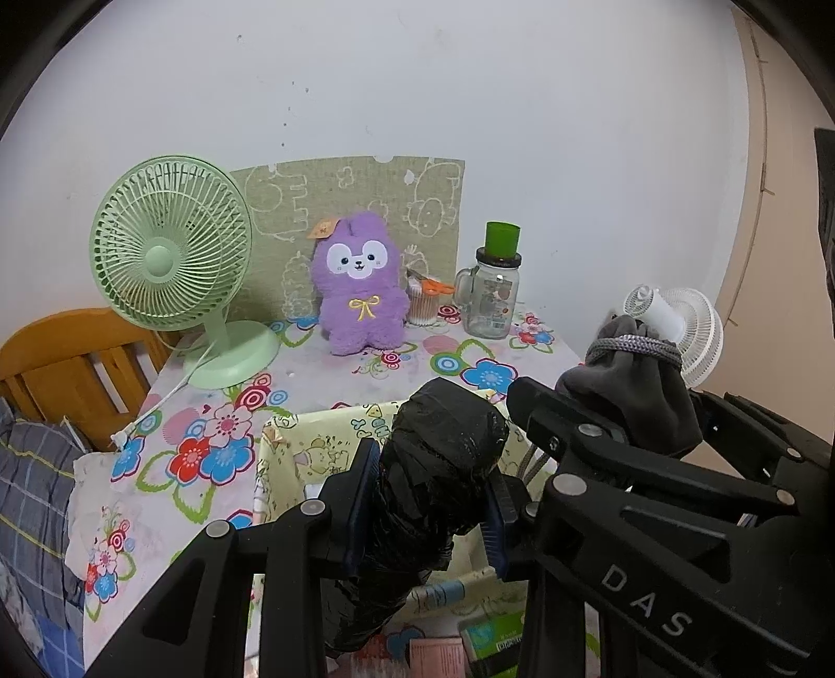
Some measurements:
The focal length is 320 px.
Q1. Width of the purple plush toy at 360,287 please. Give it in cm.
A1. 12.4 centimetres.

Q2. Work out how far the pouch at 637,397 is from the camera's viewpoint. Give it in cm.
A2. 8.7 centimetres.

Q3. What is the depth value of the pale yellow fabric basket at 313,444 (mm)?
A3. 248 millimetres.

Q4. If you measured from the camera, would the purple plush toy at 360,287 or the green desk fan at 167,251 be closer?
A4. The green desk fan.

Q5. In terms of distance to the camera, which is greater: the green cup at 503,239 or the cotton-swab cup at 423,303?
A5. The cotton-swab cup.

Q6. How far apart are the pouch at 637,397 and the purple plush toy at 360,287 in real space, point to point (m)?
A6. 0.407 metres.

